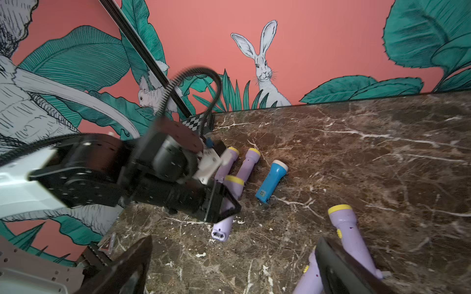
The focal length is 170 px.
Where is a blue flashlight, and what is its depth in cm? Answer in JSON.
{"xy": [278, 169], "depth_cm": 46.1}
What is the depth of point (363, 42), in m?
0.466
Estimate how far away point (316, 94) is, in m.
0.627
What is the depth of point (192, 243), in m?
0.479
